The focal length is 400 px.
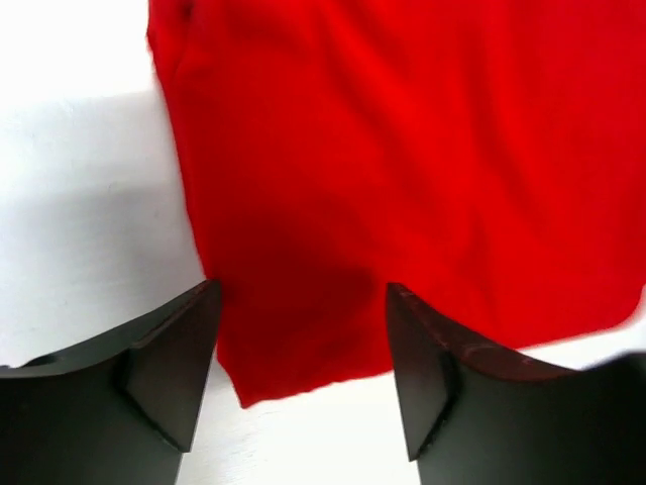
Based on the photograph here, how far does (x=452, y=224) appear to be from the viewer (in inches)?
7.34

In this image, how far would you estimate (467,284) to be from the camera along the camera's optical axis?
20.1cm

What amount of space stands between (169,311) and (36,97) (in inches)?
3.77

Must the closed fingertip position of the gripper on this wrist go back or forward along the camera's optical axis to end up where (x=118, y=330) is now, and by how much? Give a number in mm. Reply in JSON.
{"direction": "back", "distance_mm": 54}

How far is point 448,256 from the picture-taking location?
0.19m

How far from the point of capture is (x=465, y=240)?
19.2 centimetres

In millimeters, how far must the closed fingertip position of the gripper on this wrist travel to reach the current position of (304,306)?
28

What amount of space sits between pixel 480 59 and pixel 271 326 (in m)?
0.14

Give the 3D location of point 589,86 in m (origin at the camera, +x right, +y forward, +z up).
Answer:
(0.132, 0.188, 0.077)

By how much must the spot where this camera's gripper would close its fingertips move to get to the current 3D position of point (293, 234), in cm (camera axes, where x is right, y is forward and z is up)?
(-0.4, 1.5, 2.1)

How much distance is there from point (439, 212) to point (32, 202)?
6.64 inches

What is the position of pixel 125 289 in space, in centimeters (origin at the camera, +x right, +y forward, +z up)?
(-8.3, 17.3, -1.9)

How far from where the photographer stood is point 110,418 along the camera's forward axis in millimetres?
72

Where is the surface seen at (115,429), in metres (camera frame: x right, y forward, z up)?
(-0.038, 0.074, -0.035)

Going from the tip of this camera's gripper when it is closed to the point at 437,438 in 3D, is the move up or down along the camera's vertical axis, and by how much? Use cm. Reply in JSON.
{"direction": "down", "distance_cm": 2.4}

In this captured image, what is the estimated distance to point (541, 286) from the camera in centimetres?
21.7

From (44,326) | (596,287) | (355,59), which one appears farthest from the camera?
(596,287)

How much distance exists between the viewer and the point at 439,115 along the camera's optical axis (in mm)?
169

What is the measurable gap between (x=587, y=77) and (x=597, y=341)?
0.19 meters

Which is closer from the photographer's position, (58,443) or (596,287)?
(58,443)

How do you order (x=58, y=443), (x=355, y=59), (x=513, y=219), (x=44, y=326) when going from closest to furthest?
(x=58, y=443), (x=355, y=59), (x=44, y=326), (x=513, y=219)

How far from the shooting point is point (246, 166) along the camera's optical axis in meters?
0.15

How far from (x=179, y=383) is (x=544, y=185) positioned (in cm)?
18.6

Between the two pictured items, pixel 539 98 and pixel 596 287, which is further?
pixel 596 287

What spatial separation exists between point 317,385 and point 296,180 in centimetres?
10.0

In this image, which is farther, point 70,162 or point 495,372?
point 70,162

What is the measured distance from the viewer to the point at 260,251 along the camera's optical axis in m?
0.16
